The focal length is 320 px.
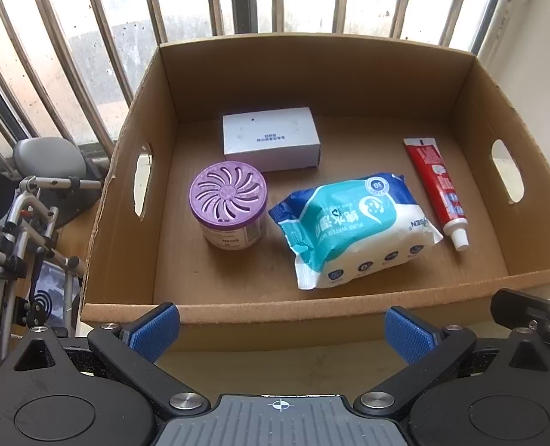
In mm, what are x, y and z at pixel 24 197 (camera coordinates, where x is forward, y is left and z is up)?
(429, 435, 49)

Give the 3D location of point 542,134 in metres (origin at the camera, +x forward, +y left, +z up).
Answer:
(0.448, -0.526, 0.182)

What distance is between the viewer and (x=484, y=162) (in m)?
0.274

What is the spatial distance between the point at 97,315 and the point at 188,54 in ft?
0.767

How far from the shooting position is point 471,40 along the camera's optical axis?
55.1 cm

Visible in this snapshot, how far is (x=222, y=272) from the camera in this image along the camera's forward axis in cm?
25.3

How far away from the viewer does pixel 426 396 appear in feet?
0.194

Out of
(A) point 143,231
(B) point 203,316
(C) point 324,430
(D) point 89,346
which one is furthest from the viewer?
(A) point 143,231

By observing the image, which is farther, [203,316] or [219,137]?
[219,137]

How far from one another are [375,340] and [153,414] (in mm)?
192

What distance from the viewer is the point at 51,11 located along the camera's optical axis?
434mm

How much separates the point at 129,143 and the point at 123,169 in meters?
0.022

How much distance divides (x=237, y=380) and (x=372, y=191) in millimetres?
169

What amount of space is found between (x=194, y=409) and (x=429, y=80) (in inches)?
13.66

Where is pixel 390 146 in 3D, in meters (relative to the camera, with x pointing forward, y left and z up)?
(0.312, -0.119, 0.080)

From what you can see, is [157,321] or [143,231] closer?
[157,321]

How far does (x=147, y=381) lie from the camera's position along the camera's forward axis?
2.67 inches

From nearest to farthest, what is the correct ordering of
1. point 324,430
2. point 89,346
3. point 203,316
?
point 324,430, point 89,346, point 203,316

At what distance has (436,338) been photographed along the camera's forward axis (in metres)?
0.083

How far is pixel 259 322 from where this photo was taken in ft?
0.480

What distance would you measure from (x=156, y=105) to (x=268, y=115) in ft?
0.344

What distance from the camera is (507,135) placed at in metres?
0.233
